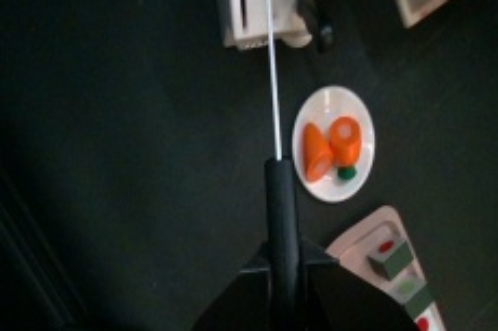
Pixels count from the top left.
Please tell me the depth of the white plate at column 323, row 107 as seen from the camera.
37.9 cm.
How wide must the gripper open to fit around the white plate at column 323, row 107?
9.4 cm.
